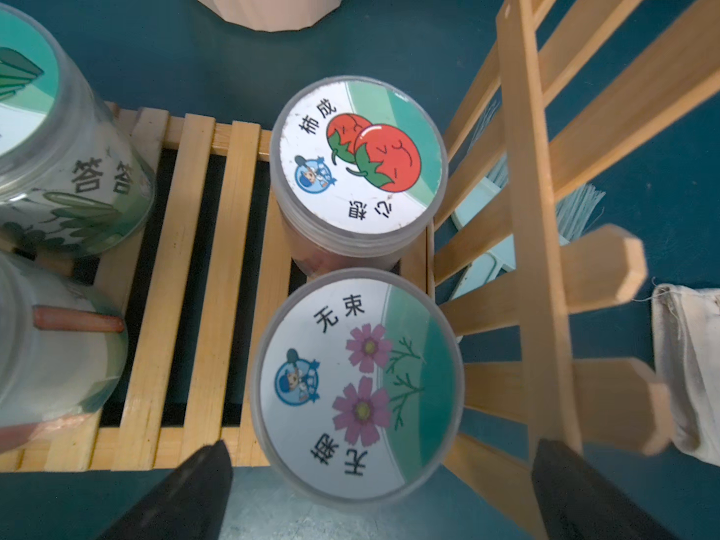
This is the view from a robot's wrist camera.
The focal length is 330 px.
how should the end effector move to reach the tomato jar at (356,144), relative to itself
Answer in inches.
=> 0.5 inches left, 2.8 inches up, 4.1 inches forward.
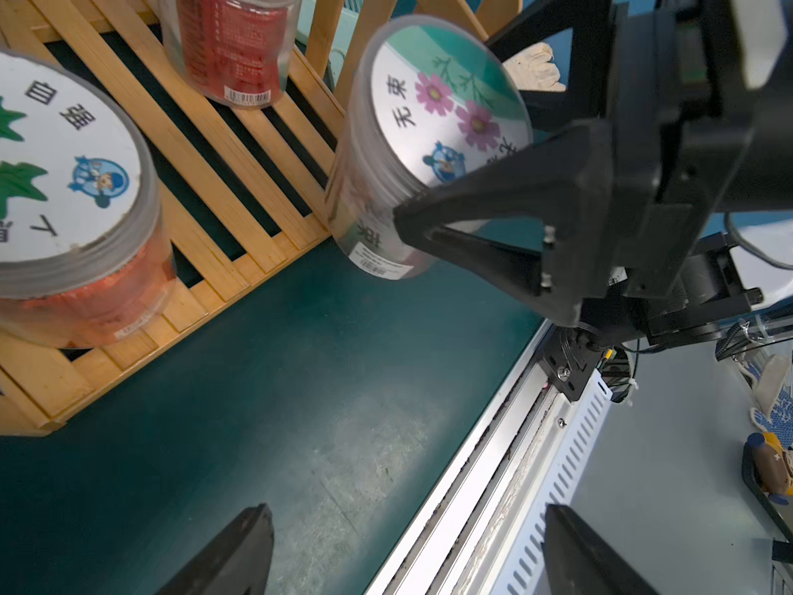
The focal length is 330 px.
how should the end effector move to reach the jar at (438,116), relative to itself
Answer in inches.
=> 0.5 inches right, 3.8 inches up, 3.7 inches forward.
